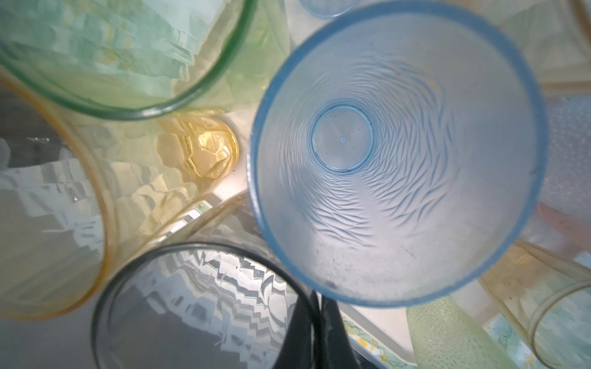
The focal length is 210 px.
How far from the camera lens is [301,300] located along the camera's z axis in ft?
0.27

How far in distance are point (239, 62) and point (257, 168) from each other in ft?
0.10

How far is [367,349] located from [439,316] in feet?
0.36

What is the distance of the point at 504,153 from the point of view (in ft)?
0.21

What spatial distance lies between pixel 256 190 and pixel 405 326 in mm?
267

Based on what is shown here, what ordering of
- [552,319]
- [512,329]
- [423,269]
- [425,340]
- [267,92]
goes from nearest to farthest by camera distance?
1. [267,92]
2. [423,269]
3. [552,319]
4. [425,340]
5. [512,329]

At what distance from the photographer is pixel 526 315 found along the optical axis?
0.487 ft

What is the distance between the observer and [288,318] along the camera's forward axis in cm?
11.7

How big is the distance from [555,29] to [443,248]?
22.6 centimetres

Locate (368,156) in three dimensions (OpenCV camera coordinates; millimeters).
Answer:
(53, -20, 193)

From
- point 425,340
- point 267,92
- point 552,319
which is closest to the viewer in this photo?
point 267,92

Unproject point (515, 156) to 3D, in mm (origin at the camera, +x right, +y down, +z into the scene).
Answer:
(60, -6, 61)

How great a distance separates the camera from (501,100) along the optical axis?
0.06m

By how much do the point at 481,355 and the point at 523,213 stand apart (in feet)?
0.52

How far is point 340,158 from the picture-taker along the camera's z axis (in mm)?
198

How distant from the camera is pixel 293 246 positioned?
73mm

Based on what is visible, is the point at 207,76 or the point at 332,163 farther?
the point at 332,163

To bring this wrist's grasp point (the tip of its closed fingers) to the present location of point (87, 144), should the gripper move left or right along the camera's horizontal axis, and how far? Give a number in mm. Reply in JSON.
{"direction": "left", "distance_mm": 67}

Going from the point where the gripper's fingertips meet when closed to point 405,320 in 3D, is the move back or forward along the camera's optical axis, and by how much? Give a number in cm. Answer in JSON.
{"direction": "forward", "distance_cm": 14.3}

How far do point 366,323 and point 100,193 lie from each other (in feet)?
0.88

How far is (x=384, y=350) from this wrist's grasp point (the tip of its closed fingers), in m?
0.23

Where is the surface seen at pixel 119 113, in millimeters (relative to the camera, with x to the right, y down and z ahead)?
(-56, -18, 60)

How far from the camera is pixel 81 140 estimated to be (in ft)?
0.20

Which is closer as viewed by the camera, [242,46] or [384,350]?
[242,46]

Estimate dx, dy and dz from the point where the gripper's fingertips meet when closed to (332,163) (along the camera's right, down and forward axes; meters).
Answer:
(0.021, -0.065, 0.104)

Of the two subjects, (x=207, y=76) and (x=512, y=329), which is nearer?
(x=207, y=76)

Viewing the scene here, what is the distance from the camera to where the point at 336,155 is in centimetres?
19.7
